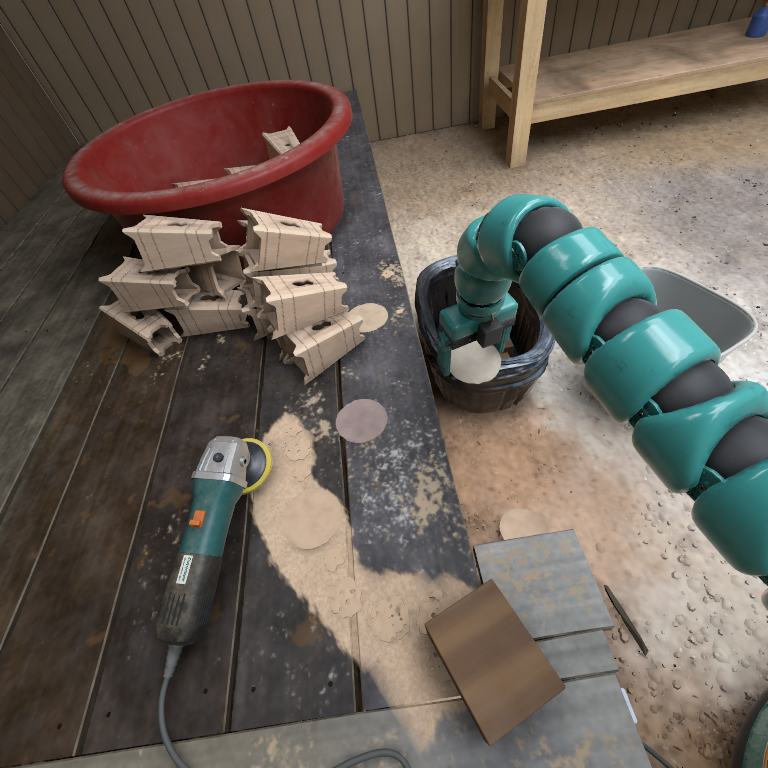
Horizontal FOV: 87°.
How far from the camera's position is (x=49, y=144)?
1848 mm

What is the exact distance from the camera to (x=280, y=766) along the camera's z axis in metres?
0.477

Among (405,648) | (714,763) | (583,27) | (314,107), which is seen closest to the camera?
(405,648)

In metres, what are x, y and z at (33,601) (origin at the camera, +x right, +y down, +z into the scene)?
(-0.550, 0.341, 0.636)

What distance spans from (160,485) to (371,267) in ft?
2.301

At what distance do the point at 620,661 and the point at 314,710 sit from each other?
528mm

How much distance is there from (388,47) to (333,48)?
258 mm

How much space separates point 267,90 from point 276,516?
1.317m

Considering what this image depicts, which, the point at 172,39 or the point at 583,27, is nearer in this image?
the point at 172,39

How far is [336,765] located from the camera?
46.8 cm

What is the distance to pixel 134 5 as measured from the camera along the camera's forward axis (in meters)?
1.698

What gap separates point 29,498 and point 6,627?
228 mm

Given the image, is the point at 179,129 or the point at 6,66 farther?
the point at 6,66

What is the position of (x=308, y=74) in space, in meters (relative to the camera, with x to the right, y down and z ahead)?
(-0.362, -1.485, 1.946)

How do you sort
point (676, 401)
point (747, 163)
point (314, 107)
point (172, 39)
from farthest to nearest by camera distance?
point (172, 39) > point (747, 163) > point (314, 107) > point (676, 401)

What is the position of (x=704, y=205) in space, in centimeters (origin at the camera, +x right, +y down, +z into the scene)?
(115.6, -64.4, 146.3)

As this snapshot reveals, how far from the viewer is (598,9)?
74.32 inches

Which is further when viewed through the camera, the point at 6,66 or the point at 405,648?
the point at 6,66

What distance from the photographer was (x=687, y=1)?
6.246 ft

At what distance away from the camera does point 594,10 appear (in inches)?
74.36

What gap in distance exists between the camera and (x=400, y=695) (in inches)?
19.81

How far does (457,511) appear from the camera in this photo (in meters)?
0.637

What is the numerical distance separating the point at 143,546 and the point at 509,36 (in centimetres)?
249.9
